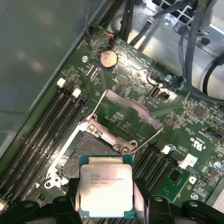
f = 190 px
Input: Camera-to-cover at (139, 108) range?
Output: Approximately 22.0 cm.
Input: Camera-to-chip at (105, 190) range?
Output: Approximately 15.0 cm.
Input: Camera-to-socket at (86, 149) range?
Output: Approximately 21.0 cm.
